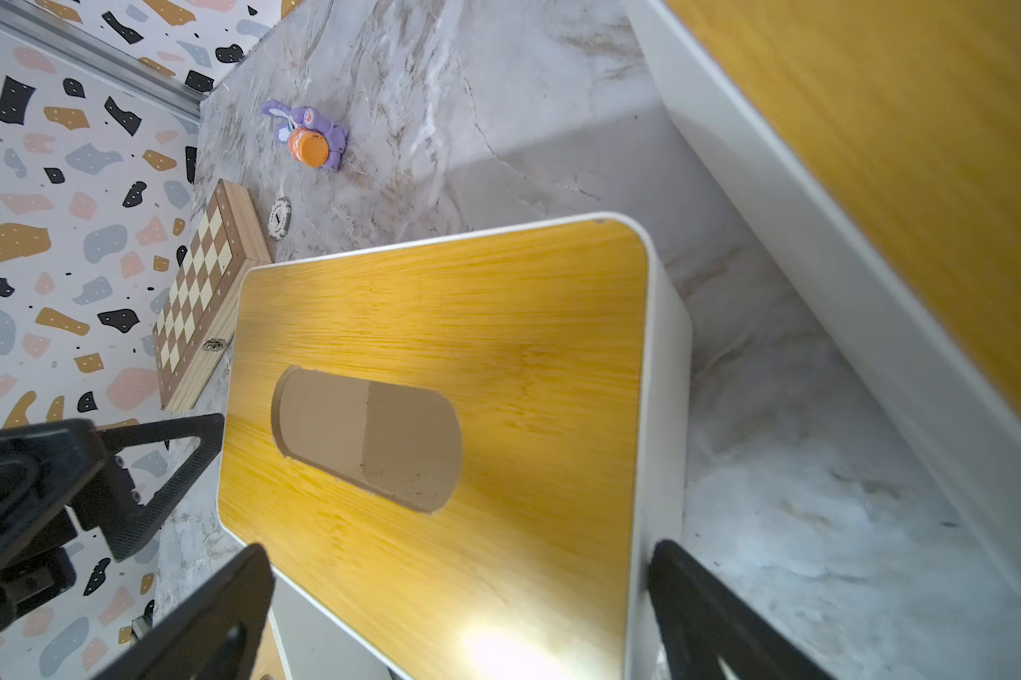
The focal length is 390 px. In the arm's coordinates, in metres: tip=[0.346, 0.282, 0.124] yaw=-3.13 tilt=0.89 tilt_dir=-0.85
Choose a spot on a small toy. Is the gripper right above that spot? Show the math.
Small toy: at (309, 136)
Where the gripper would land: (479, 555)
Error right in the image ≈ -0.204 m
Error up in the image ≈ 0.234 m
Image right, in the arm's axes = (cos(yaw), sin(yaw)) = (cos(-3.13), sin(-3.13)) = (-1.000, -0.012)
Image up, in the arm's axes = (-sin(yaw), cos(yaw)) = (0.012, -1.000)
Move = error right × image right + error up × image up = -0.204 × (-1.000, -0.012) + 0.234 × (0.012, -1.000) = (0.207, -0.232) m
Target = tip + move = (0.346, 0.282) + (0.207, -0.232) = (0.553, 0.050) m
Length of the move = √(0.207² + (-0.232)²) = 0.311 m
Lined up (within 0.02 m)? 0.311 ≥ 0.02, so no
